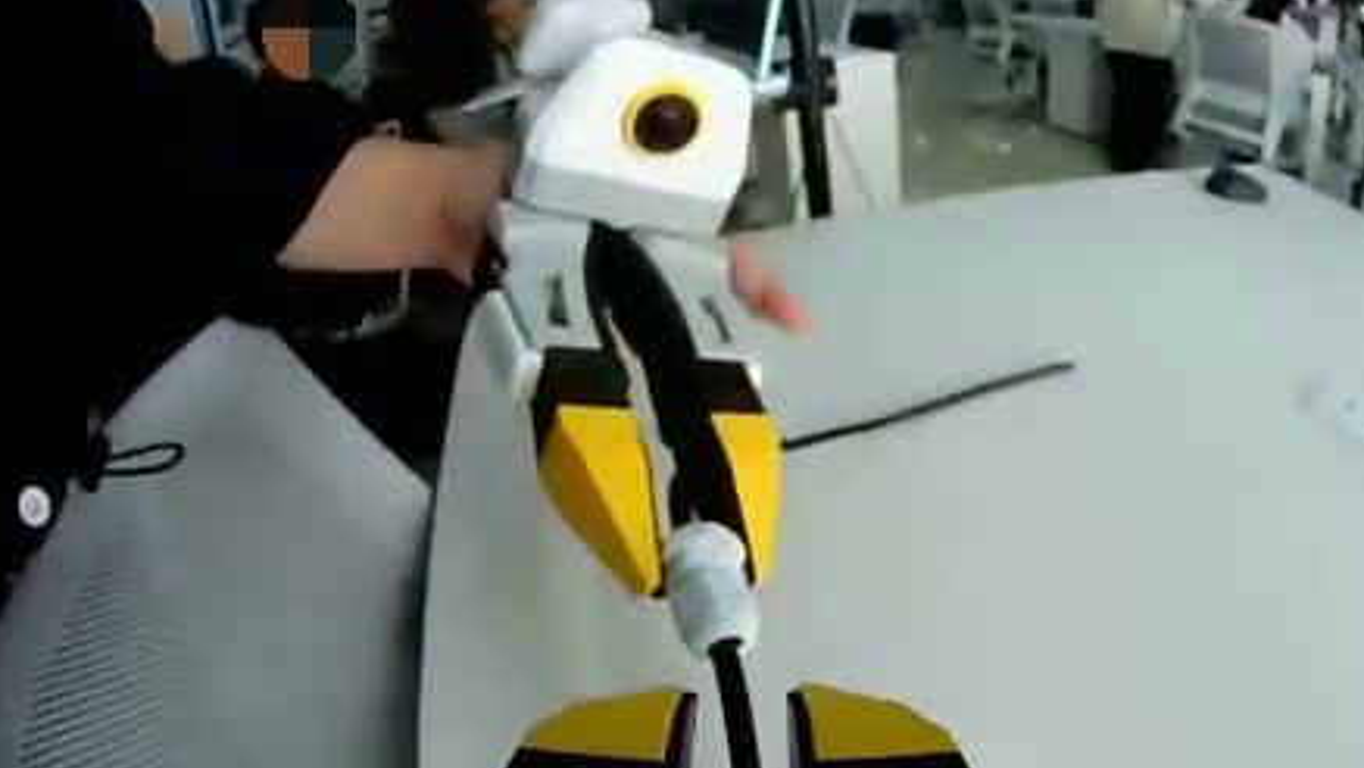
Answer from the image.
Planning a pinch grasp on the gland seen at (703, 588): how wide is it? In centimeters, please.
Roughly 2.0 cm
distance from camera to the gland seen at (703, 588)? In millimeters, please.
Roughly 138 mm
